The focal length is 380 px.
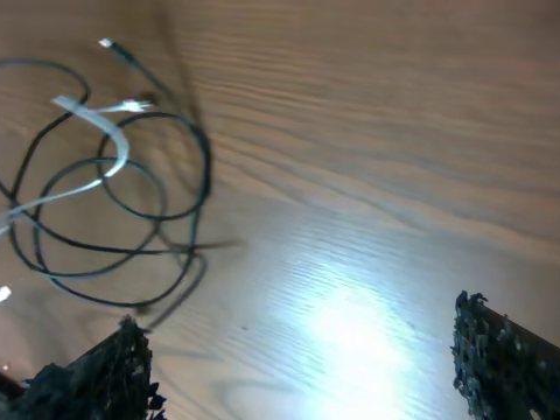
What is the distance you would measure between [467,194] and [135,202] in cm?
32.0

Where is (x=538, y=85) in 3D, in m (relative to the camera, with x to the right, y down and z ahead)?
(0.166, -0.080, 0.236)

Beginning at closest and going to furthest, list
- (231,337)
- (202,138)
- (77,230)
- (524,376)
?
(524,376), (202,138), (231,337), (77,230)

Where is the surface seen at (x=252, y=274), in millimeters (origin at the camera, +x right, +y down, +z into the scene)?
(-26, 61, 359)

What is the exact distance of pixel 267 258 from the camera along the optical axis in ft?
1.14

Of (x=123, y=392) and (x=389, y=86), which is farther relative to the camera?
(x=389, y=86)

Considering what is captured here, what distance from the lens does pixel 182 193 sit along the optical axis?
0.38 meters

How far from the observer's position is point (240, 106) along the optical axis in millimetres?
332

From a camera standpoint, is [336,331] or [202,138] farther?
[202,138]

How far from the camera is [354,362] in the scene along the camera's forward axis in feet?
1.08

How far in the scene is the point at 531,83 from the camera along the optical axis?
238 mm

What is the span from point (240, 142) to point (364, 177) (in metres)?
0.12

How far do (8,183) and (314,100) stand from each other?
1.431 ft

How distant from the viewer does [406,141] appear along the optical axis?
278mm

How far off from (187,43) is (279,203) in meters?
0.17

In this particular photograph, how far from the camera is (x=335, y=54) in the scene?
0.29 metres

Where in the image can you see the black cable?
(158, 218)

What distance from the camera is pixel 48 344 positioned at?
530 mm
